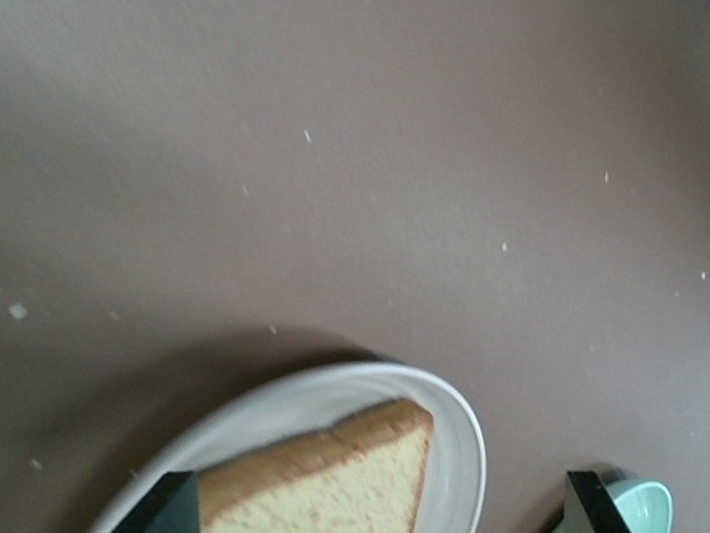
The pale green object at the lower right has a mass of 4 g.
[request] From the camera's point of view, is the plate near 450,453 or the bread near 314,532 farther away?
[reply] The plate.
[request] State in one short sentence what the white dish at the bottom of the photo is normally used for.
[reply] It is normally used for holding or serving food.
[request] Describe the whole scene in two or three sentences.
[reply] A slice of bread with a brown crust sits on a white plate at the bottom of the view, on a plain brownish surface scattered with small pale specks. A pale green, rounded object is partly visible at the lower right. Two dark gripper fingertips show at the bottom edge.
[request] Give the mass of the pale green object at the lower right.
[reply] 4 g
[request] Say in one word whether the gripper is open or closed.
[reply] Open
